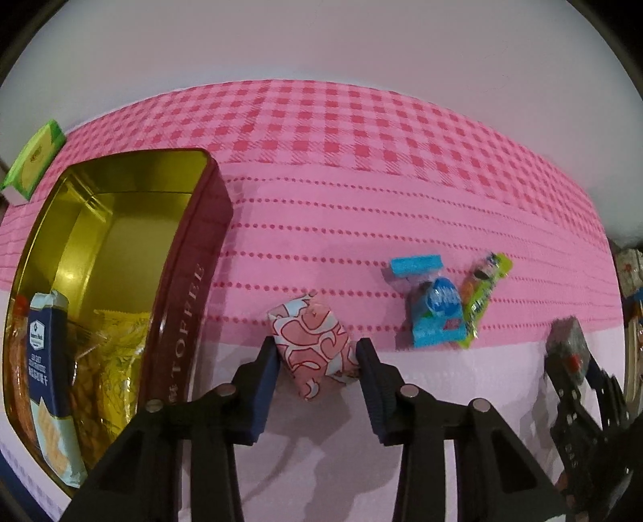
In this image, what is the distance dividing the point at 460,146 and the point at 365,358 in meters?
0.240

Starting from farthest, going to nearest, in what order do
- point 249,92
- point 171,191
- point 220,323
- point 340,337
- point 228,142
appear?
1. point 249,92
2. point 228,142
3. point 171,191
4. point 220,323
5. point 340,337

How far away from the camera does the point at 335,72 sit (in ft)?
0.706

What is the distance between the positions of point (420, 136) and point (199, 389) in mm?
274

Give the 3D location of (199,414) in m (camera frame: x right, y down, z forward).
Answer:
(-0.035, 0.042, 0.060)

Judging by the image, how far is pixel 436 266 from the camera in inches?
5.58

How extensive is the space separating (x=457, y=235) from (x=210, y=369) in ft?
0.617

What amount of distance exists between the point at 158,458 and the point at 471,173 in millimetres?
282

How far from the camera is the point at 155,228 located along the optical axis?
147mm

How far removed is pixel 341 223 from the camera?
6.21 inches

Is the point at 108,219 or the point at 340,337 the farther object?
the point at 108,219

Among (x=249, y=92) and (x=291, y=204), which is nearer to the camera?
(x=291, y=204)

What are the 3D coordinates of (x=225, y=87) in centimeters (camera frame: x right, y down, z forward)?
(-11.0, -22.7, 21.7)

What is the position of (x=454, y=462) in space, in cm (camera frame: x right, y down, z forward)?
(8.9, 12.1, 10.7)

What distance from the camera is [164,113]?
0.657 ft

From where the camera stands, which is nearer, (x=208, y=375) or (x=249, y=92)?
(x=208, y=375)

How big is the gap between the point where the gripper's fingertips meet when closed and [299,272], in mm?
41

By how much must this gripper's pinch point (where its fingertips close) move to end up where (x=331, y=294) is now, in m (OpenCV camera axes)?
(0.008, -0.024, 0.011)

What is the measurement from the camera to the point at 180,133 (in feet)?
0.605

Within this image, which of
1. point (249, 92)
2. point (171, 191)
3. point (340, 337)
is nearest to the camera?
point (340, 337)

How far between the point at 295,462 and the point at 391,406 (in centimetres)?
8.0

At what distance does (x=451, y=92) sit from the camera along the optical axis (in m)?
0.208

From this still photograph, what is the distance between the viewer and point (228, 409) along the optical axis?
0.067 metres

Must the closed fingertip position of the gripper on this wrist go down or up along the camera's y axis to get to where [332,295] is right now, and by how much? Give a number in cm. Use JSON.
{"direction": "up", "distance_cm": 2.4}

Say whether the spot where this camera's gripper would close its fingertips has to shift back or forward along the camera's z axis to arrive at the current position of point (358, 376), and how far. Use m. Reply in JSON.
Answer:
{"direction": "back", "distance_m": 0.023}

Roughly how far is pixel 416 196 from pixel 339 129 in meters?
0.091

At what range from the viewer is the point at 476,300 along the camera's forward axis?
0.426 feet
